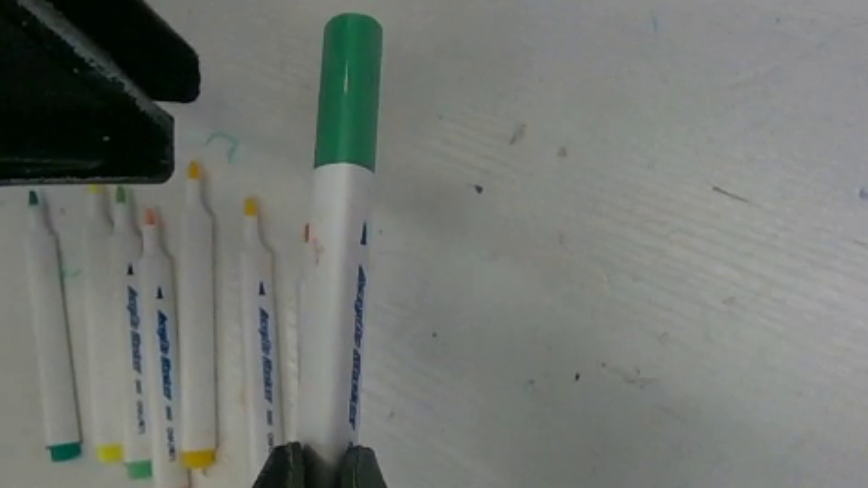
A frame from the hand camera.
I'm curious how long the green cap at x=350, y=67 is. 3.0 cm
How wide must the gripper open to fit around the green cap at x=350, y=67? 1.1 cm
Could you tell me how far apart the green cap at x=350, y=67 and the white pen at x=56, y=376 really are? 20.1 cm
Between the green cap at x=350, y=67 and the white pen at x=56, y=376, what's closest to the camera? the green cap
